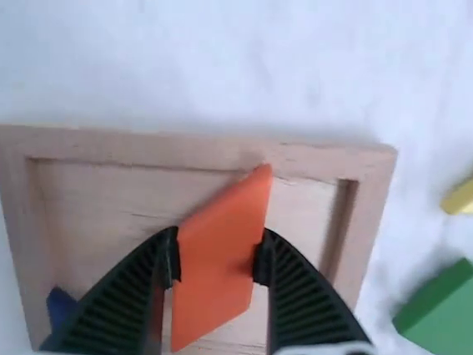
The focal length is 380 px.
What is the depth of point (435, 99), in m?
0.12
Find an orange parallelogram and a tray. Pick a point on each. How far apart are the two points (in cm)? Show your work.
Orange parallelogram: at (221, 251), depth ≈ 12.7 cm
Tray: at (193, 138), depth ≈ 12.5 cm
Difference across the image ≈ 3.9 cm
Depth difference = 12.7 − 12.5 = 0.2 cm
Total distance = √(difference across the image² + depth difference²) = √(3.9² + 0.2²) = 3.9 cm
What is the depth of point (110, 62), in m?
0.13
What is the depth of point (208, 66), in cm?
12.4
